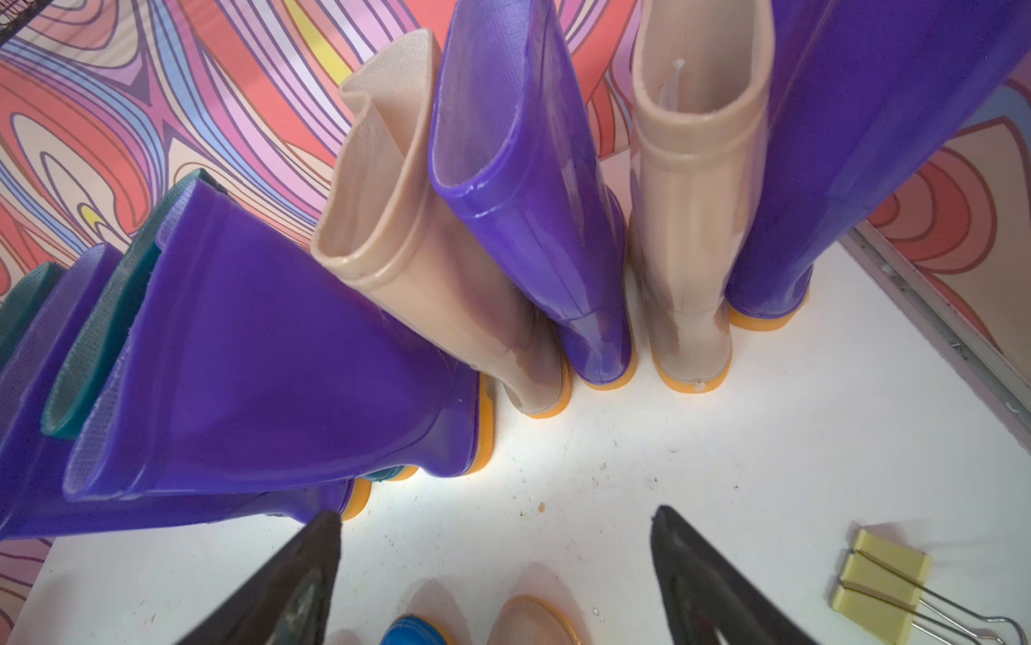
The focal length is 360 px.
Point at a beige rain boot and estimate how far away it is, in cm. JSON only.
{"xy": [706, 169], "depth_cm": 11.1}
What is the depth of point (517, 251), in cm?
15.3
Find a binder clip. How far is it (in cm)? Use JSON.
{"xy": [882, 596], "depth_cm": 21.6}
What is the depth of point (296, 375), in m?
0.20
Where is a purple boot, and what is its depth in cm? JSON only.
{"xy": [270, 386], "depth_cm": 19.0}
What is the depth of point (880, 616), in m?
0.21
